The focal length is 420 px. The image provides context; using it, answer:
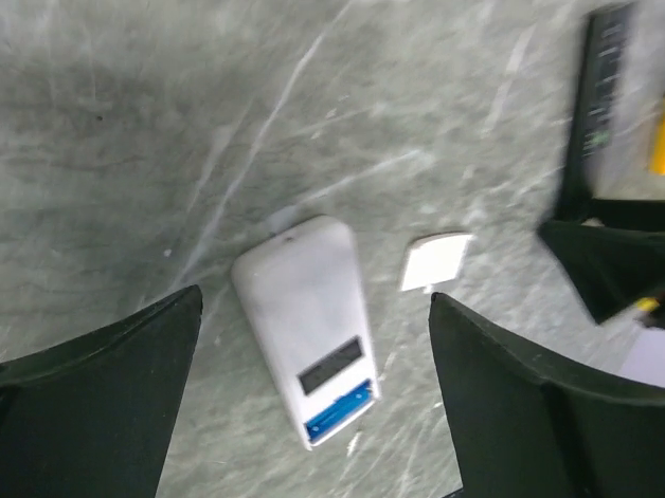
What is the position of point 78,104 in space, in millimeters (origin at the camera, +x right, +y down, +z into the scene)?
(-74, -43, 120)

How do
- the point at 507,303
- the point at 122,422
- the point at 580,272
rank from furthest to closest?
the point at 507,303, the point at 580,272, the point at 122,422

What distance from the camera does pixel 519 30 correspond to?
0.21 metres

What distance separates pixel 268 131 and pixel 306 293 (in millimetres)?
68

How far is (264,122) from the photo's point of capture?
6.12 inches

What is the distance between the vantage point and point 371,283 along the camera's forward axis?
0.23 m

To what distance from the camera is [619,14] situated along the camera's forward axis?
239mm

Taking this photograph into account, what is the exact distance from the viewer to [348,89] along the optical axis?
171 millimetres

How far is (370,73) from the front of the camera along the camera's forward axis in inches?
6.83

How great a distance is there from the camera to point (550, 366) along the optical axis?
8.2 centimetres

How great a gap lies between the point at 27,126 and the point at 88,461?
0.09 metres

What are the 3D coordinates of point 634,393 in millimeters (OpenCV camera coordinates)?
(46, 22, 62)

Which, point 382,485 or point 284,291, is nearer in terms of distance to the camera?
point 284,291

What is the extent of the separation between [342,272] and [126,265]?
0.287 feet

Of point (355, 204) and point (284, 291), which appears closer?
point (284, 291)

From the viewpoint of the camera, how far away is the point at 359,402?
239 mm

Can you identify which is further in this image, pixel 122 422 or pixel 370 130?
pixel 370 130

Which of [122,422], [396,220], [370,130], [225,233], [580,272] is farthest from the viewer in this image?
[580,272]

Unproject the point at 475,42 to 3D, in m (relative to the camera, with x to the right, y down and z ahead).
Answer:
(0.070, -0.101, 0.201)

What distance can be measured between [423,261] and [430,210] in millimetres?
30

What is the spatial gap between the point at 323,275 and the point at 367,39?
9.9 cm

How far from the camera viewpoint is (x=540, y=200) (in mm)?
299

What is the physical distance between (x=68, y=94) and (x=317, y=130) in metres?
0.09
